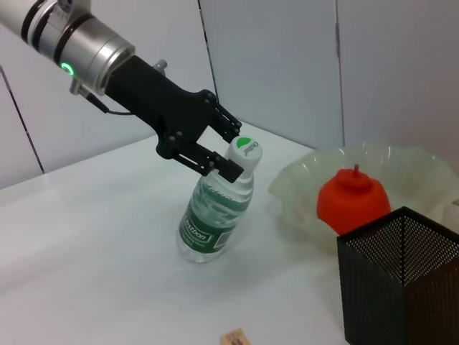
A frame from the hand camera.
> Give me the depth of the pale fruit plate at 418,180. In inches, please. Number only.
21.6
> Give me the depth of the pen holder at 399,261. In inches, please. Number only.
15.1
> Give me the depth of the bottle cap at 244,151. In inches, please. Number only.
16.7
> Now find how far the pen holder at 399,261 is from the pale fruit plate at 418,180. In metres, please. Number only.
0.198
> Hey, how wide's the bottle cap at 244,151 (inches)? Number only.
1.3
